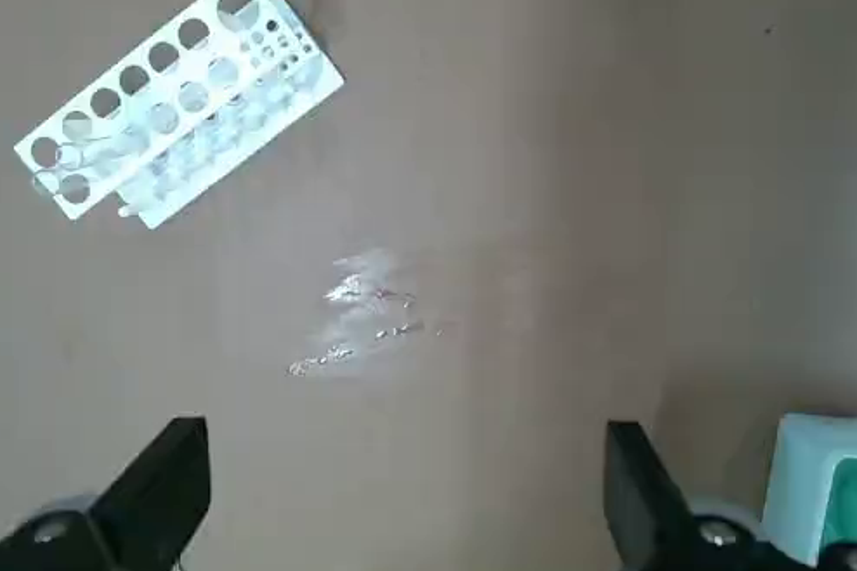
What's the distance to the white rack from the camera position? The camera is 48.5 centimeters from the white rack.
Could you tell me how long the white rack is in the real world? Maybe 23.8 centimeters.
